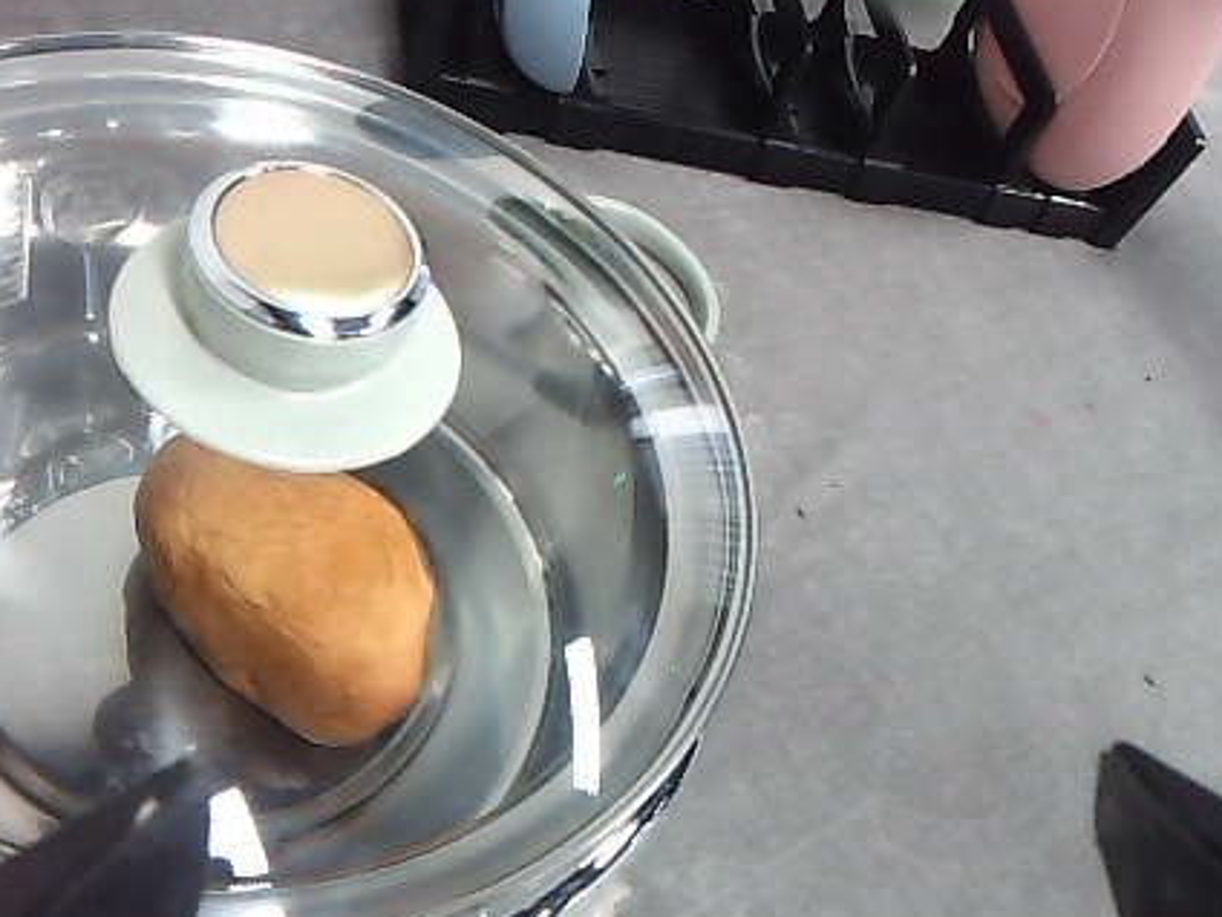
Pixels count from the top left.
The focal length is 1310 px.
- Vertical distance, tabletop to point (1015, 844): 0.0 in
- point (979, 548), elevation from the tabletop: 0.0 in
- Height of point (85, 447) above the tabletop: 1.6 in
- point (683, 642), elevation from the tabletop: 5.0 in
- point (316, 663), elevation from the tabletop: 3.6 in
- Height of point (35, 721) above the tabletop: 1.3 in
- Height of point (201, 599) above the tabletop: 3.3 in
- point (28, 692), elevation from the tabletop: 1.3 in
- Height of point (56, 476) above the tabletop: 1.5 in
